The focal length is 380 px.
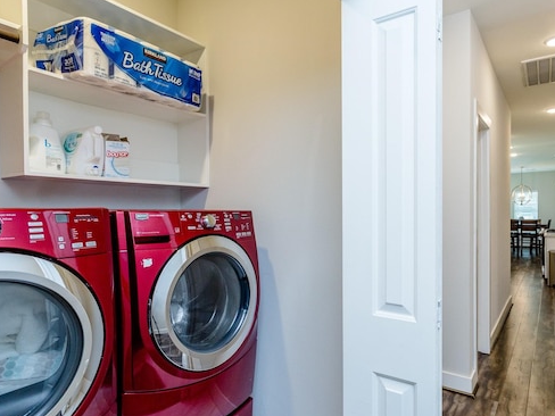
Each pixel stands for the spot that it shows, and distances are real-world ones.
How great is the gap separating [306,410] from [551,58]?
341 cm

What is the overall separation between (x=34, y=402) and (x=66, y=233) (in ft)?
1.55

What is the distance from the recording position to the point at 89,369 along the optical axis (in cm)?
116

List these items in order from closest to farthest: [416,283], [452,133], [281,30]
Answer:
[416,283]
[281,30]
[452,133]

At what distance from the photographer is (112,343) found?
123 cm

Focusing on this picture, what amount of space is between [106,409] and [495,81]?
3935mm

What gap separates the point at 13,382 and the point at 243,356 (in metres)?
0.85

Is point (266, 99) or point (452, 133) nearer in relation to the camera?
point (266, 99)

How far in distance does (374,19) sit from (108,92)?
1.17m

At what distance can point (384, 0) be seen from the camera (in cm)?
111

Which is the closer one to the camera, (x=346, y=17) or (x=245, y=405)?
(x=346, y=17)

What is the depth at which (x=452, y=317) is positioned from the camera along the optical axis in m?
2.45

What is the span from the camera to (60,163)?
1.64 meters

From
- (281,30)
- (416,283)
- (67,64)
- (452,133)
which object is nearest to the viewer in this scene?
(416,283)

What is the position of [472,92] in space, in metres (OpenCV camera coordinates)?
(1.31, -0.77, 2.50)

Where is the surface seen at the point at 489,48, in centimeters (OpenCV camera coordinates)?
(172, -129, 302)

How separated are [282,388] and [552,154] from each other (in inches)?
377

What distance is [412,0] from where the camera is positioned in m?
1.06

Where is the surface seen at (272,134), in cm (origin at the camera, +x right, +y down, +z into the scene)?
(-2, -35, 188)

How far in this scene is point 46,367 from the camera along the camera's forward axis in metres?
1.15

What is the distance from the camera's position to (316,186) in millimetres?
1723

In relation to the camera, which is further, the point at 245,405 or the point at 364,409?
the point at 245,405

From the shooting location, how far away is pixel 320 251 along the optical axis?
5.60 feet
